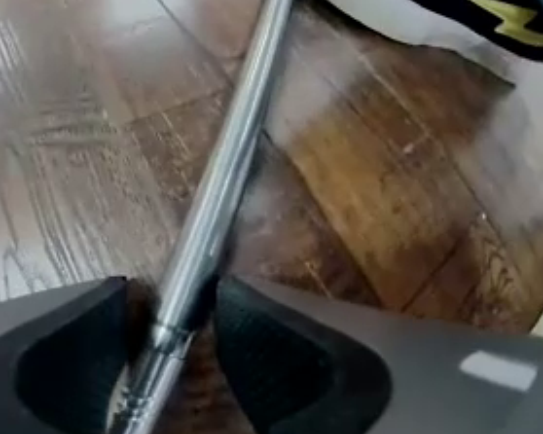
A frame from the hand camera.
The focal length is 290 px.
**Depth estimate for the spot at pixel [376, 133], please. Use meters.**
Approx. 0.179 m

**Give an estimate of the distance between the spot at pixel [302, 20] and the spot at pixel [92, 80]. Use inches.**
Approx. 6.5 in

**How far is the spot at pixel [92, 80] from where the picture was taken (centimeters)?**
Approx. 12.3 cm

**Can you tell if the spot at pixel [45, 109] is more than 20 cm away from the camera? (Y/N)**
N

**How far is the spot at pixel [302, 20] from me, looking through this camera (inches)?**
Approx. 7.9 in

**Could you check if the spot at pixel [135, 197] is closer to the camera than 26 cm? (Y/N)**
Y

